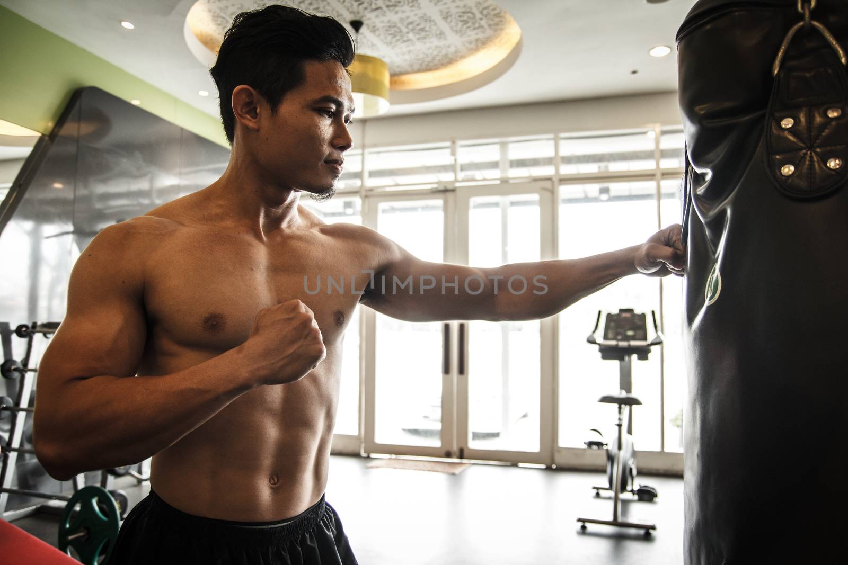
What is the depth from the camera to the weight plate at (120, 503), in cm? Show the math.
Opposite edges: (111, 489), (124, 518)
True size parallel to the image plane ≈ 19.5 cm
Apparent size = √((124 − 111)² + (518 − 489)²) = 32 px
Focal length ≈ 600 px
Distance = focal length × true size ÷ apparent size = 600 × 19.5 ÷ 32 = 365.6 cm
